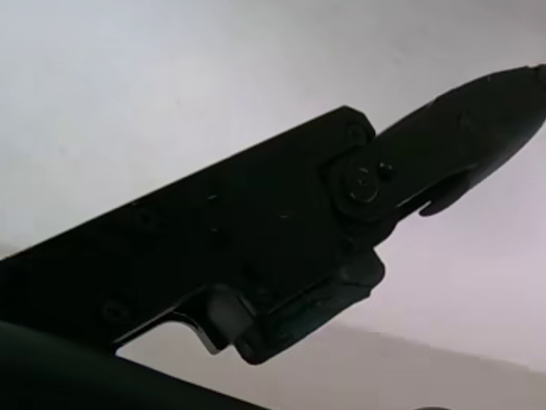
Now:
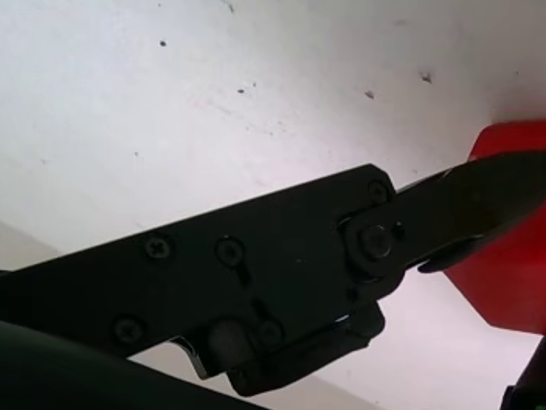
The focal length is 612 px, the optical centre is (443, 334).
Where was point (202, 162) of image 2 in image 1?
[232, 37]
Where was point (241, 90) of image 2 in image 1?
out of view
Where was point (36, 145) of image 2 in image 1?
[27, 77]
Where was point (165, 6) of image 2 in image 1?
out of view
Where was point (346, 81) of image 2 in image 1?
out of view
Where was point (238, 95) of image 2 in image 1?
out of view
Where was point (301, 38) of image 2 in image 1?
out of view
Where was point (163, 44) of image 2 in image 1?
out of view
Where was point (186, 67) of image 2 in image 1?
out of view
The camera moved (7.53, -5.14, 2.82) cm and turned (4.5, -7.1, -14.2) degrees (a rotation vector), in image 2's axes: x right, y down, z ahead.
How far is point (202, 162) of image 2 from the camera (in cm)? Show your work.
In image 1: (232, 37)
Lens distortion: small
Without the rotation = (232, 37) rotated by (-4.5, 7.1, 14.2) degrees = (387, 70)
Shift in x = 387 - 202 = 185 px
Pixels from centre = 387 - 443 = -56 px
Depth = (focal length * move right - pixels from centre * move ahead) / shift = (612 * 7.53 - (-56) * 2.82) / 185 = (4608.36 - (-157.92)) / 185 = 4766.28 / 185 = 25.8 cm
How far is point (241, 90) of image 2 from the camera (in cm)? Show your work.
In image 1: out of view, so can't triangulate
Depth ~ 20.1 cm
